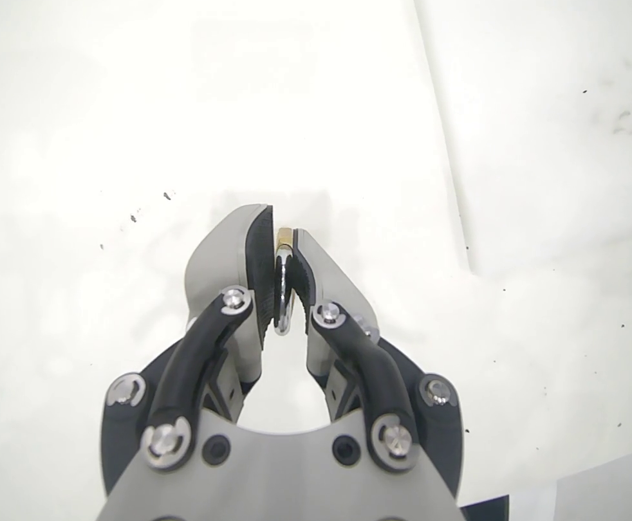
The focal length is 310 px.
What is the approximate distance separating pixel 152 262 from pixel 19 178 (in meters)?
0.090

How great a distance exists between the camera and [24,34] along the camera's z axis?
0.134 m

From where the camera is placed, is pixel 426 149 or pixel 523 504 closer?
pixel 426 149

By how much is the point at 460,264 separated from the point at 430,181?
55mm

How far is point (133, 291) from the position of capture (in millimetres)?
176

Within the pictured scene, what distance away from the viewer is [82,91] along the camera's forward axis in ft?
0.479

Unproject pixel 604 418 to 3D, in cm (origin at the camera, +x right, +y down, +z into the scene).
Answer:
(21.8, 12.0, 24.0)

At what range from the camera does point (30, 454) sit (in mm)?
195

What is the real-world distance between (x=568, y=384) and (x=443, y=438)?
0.219m

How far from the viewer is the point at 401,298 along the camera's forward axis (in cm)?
19.6

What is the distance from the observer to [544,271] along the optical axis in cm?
20.2

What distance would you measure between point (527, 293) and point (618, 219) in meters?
0.076

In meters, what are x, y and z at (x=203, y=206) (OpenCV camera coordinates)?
(-0.064, -0.031, 0.169)

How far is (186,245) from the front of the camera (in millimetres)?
173

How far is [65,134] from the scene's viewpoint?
0.150m

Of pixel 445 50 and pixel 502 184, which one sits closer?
pixel 445 50

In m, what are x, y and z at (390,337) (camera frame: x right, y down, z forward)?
(0.047, 0.048, 0.201)

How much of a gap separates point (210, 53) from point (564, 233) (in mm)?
234

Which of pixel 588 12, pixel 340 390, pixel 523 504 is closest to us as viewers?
pixel 340 390

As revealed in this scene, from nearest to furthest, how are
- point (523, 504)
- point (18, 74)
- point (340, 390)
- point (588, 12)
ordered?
point (340, 390) → point (18, 74) → point (588, 12) → point (523, 504)

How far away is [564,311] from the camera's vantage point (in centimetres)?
21.1

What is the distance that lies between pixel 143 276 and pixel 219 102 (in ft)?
0.359

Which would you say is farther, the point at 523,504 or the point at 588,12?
the point at 523,504
